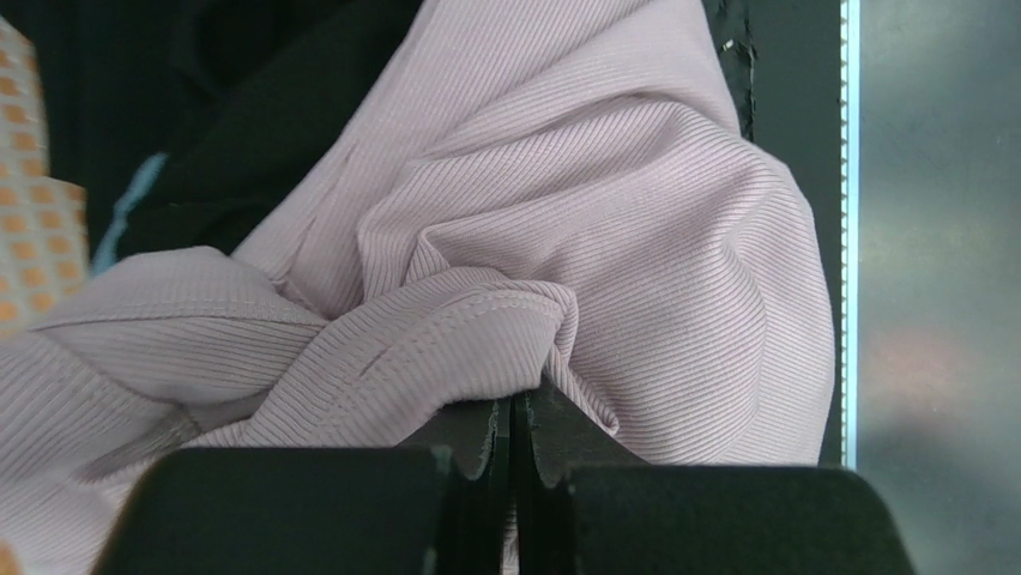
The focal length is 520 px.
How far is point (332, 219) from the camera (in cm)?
14.3
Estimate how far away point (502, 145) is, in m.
0.14
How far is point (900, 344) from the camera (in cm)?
33.6
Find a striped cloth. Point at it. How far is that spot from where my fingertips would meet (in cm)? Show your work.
Where the fingertips would meet: pixel (514, 356), depth ≈ 14.9 cm
Striped cloth: pixel (541, 221), depth ≈ 13.9 cm
Ahead = object depth − fingertip depth = 13.9 − 14.9 = -1.0 cm
Right of the fingertips ≈ 0.7 cm
Down from the fingertips ≈ -3.7 cm
Total distance = √(ahead² + right² + down²) = √((-1.0)² + 0.7² + (-3.7)²) = 3.9 cm
